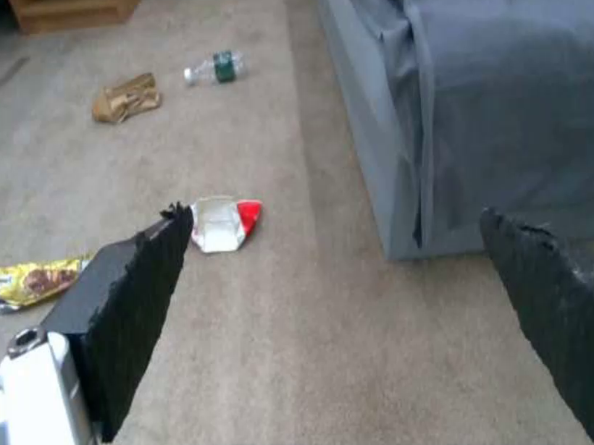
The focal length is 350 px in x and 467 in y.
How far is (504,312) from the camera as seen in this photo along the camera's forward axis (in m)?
0.53

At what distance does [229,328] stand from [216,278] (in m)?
0.09

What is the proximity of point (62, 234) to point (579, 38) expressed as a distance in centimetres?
86.4

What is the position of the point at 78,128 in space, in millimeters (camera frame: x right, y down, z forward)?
(-588, -191, 972)

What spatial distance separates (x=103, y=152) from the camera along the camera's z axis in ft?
2.93

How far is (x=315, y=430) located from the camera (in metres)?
0.45

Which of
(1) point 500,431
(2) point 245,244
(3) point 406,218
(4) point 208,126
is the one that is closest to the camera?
(1) point 500,431

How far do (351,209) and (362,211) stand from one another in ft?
0.07

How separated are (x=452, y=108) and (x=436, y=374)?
272 mm

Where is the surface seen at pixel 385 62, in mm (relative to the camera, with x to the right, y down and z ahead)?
(104, -140, 408)

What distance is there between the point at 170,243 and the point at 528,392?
0.52 metres

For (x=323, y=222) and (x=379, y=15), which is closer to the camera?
(x=379, y=15)

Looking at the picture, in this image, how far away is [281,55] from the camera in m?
1.16

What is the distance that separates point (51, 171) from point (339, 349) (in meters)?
0.76

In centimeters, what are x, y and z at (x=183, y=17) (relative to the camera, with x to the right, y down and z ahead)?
(-46.1, -63.1, 145.8)

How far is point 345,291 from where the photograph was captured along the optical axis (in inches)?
22.73

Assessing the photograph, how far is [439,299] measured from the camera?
554 mm

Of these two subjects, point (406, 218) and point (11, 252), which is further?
point (11, 252)

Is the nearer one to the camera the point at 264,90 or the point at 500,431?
the point at 500,431

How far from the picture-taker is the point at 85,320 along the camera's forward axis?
68 mm

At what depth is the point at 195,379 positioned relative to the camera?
1.674 ft

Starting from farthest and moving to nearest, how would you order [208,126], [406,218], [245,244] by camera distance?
[208,126]
[245,244]
[406,218]

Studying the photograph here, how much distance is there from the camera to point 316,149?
826mm
